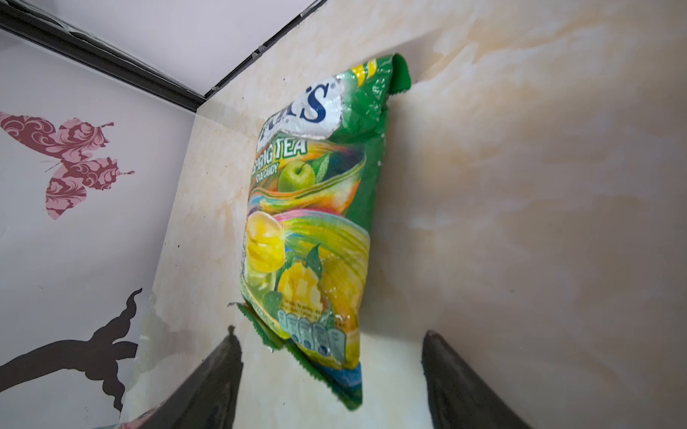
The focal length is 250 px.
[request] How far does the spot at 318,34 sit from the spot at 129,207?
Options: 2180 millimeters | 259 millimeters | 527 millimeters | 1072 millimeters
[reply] 527 millimeters
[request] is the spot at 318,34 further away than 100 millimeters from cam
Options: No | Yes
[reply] Yes
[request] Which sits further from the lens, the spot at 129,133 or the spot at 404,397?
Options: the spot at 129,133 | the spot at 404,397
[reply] the spot at 129,133
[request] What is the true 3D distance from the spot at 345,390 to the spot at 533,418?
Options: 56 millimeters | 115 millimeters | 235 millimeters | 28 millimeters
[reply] 56 millimeters
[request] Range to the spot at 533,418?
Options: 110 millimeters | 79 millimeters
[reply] 79 millimeters
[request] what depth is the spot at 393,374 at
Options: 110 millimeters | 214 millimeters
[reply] 110 millimeters
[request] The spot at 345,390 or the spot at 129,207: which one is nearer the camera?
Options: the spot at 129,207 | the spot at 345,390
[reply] the spot at 345,390
